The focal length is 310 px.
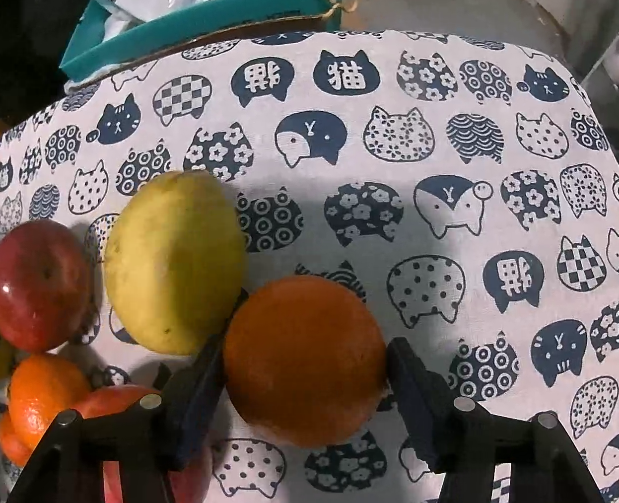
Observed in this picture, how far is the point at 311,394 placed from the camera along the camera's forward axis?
3.32 inches

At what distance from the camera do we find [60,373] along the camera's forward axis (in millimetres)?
109

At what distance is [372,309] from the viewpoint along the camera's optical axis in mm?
147

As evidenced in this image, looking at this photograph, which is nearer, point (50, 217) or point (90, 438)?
point (90, 438)

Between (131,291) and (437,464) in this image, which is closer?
(437,464)

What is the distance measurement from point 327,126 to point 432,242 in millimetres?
86

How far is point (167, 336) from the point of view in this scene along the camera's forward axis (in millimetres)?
111

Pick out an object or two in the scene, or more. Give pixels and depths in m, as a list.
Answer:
- large orange (306, 360): 0.086 m
- cat-print tablecloth (420, 154): 0.160 m

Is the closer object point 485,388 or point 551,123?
point 485,388

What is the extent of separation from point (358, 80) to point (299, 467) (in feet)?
0.709

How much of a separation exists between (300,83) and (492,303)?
0.163 m

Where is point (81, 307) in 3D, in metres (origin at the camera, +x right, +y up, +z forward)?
(-0.126, -0.029, 0.133)

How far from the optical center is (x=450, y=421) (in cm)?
6.6

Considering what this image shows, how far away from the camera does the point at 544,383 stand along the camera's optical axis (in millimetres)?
120

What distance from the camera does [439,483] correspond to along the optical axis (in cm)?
11.6

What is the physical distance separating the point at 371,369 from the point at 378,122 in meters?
0.133

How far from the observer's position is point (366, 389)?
91mm

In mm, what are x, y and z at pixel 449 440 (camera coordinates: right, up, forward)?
(35, -47, 60)
